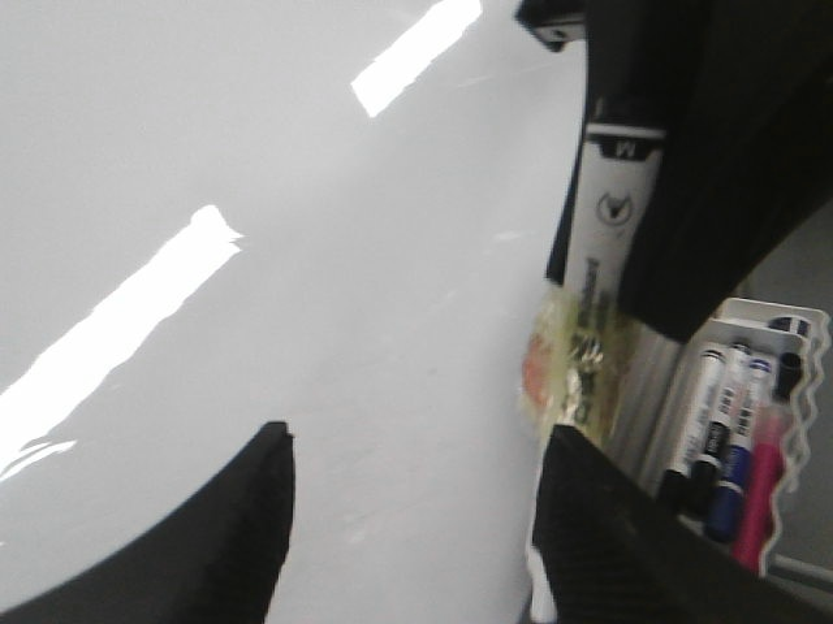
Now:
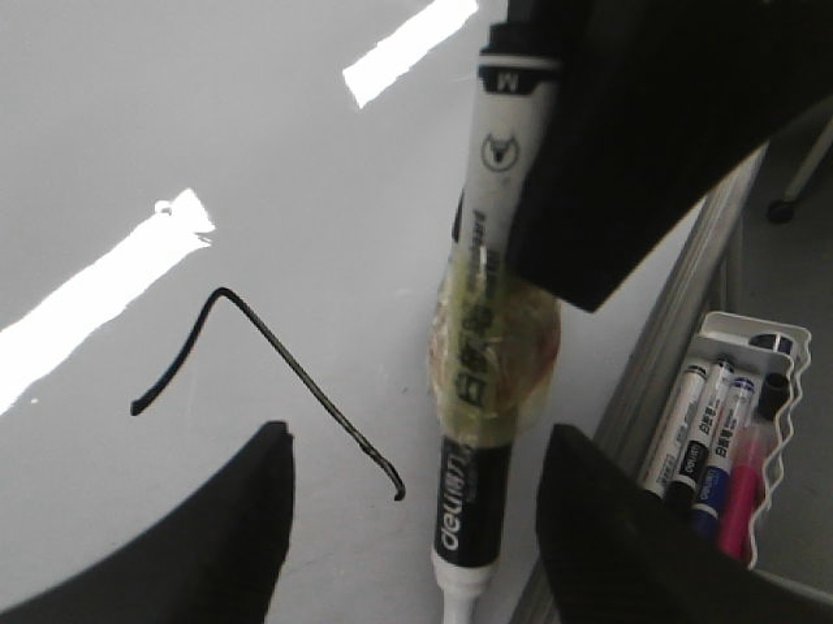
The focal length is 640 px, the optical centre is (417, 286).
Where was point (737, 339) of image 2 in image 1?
[754, 323]
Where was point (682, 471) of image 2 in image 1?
[705, 450]
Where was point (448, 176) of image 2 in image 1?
[461, 176]
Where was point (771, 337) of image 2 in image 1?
[787, 320]
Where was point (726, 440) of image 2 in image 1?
[746, 419]
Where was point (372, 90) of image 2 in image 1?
[381, 101]
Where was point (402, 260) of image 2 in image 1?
[424, 254]
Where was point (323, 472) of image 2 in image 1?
[365, 444]
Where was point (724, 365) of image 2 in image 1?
[739, 348]
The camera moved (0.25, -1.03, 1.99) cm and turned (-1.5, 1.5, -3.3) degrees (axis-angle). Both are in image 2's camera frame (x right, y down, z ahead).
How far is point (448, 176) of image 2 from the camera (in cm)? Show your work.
In image 1: (461, 176)
Lens distortion: small
Without the rotation = (461, 176) rotated by (1.5, -1.5, 3.3) degrees = (451, 161)
Parallax in y = 161 - 176 = -15 px
Pixels from centre = 161 - 286 = -125 px
Depth = (focal length * move down - pixels from centre * move ahead) / parallax = (640 * (-1.03) - (-125) * 1.99) / (-15) = (-659.2 - (-248.75)) / (-15) = -410.45 / (-15) = 27.4 cm
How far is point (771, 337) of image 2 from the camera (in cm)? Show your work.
In image 1: (787, 320)
Lens distortion: small
Without the rotation = (787, 320) rotated by (1.5, -1.5, 3.3) degrees = (762, 323)
Parallax in y = 323 - 337 = -14 px
Pixels from centre = 323 - 286 = 37 px
Depth = (focal length * move down - pixels from centre * move ahead) / parallax = (640 * (-1.03) - 37 * 1.99) / (-14) = (-659.2 - 73.63) / (-14) = -732.83 / (-14) = 52.3 cm
